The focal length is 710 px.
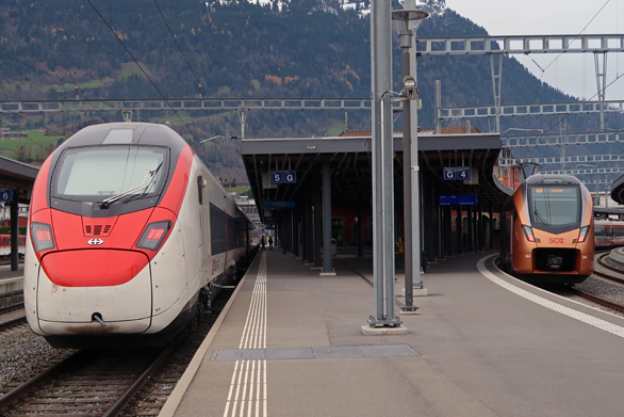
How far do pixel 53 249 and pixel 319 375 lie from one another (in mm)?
3554

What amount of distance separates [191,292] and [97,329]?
5.50ft

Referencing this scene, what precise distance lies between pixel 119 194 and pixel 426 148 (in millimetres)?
15510

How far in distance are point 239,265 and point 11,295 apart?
8839mm

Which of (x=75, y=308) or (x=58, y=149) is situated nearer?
(x=75, y=308)

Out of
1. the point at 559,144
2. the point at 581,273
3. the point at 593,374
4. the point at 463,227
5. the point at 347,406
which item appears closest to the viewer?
the point at 347,406

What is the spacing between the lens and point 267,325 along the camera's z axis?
1217 centimetres

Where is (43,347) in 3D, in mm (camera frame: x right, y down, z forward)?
(-4573, 2354, 12059)

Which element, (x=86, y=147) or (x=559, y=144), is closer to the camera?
(x=86, y=147)

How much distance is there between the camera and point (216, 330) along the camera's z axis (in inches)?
453

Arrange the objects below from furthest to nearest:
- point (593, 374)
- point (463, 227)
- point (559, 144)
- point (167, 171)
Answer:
point (463, 227) → point (559, 144) → point (167, 171) → point (593, 374)

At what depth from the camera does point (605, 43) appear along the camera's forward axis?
2763cm

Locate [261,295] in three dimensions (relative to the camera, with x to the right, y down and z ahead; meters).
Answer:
(-1.26, 2.17, 17.68)

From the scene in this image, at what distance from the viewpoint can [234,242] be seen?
74.2 feet

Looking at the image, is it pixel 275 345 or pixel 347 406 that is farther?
pixel 275 345

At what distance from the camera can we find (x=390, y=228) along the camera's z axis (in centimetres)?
1134

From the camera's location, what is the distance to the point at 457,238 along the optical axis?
1783 inches

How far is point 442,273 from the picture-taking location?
81.7ft

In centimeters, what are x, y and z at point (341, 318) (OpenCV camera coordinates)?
(54, 202, 1310)

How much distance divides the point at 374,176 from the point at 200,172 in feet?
9.09

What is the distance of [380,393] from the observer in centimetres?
711

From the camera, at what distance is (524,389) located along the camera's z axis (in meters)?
7.27

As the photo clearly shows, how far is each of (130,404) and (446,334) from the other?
525cm
